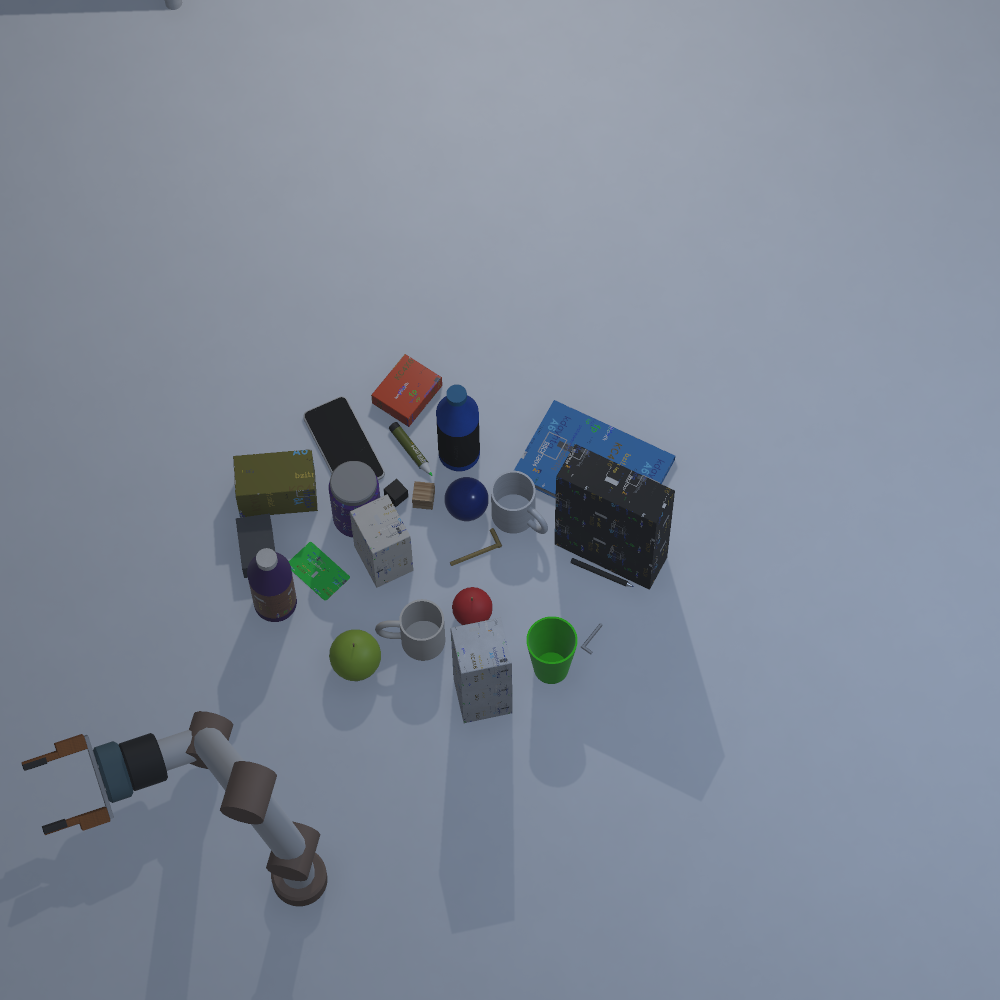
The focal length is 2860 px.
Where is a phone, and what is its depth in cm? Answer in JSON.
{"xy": [341, 435], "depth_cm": 436.4}
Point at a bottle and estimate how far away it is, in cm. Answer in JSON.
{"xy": [458, 429], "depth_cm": 421.8}
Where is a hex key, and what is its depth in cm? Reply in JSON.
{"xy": [481, 551], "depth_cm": 428.4}
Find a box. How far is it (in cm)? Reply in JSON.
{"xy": [382, 540], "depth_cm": 416.0}
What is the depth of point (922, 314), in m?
4.45
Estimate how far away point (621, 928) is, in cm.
404.6
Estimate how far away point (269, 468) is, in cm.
426.4
